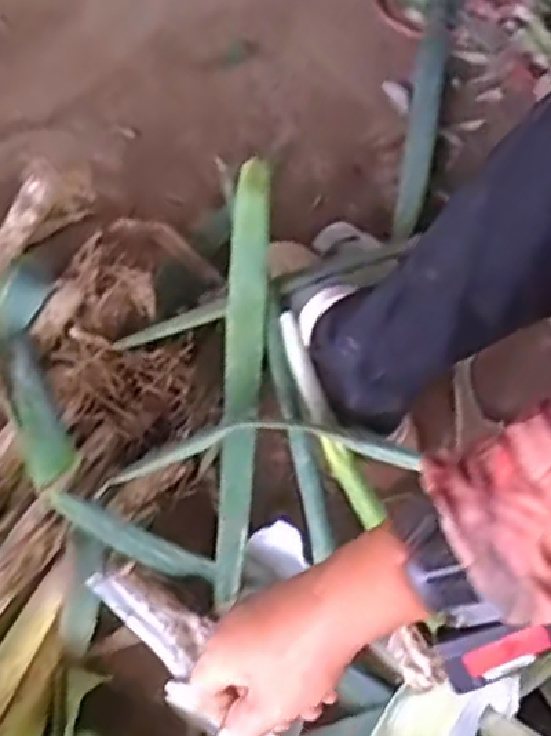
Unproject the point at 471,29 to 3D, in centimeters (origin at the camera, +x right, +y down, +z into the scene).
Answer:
(26.0, -44.7, 120.0)

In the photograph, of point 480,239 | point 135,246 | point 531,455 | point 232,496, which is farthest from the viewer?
point 135,246

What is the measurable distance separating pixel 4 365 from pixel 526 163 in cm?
41.4

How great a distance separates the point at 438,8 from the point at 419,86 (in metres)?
0.163

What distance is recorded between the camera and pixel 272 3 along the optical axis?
1205 millimetres

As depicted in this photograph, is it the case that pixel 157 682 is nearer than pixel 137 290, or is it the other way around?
pixel 157 682

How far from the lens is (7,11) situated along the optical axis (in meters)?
1.183

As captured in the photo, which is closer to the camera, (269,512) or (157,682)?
(157,682)

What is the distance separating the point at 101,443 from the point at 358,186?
0.482 metres

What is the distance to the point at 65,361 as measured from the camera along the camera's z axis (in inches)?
27.54

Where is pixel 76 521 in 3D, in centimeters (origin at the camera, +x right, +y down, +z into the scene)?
(-15.3, 11.8, 64.0)

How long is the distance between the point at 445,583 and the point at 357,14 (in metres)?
1.014

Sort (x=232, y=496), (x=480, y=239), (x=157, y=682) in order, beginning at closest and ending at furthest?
(x=480, y=239), (x=157, y=682), (x=232, y=496)

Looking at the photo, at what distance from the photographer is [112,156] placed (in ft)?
3.384

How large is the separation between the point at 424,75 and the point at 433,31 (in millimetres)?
99

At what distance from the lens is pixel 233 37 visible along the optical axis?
113.7cm

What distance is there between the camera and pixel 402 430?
2.467 feet

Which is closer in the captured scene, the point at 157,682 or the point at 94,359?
the point at 157,682

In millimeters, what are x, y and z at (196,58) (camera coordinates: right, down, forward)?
(-100, -383, 1104)

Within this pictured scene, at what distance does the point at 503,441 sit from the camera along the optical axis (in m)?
0.371

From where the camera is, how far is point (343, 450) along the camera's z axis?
0.714 metres

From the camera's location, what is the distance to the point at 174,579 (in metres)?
0.677

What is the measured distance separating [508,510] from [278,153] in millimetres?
758
